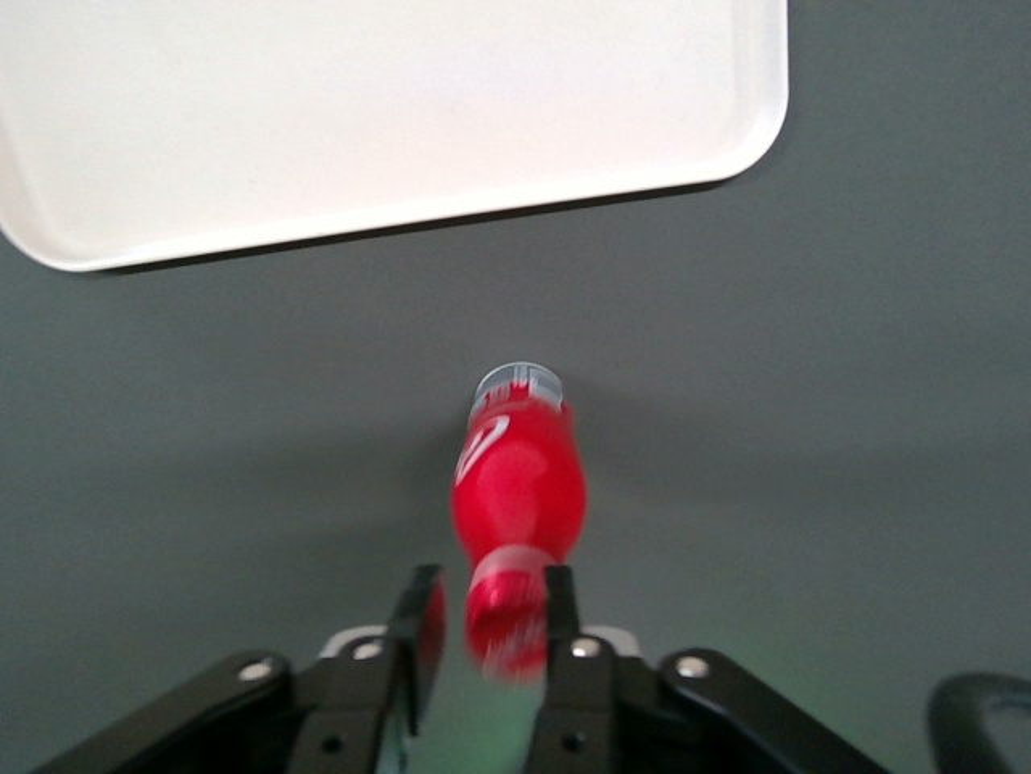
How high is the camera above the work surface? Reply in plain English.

The camera is at 12.6 in.

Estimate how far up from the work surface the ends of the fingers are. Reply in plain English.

I'd estimate 7.4 in.

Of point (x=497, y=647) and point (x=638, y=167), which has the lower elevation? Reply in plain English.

Point (x=638, y=167) is lower.

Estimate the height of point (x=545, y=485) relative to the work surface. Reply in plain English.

It's 4.9 in up.

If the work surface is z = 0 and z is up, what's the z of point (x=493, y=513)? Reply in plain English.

It's 5.4 in up.

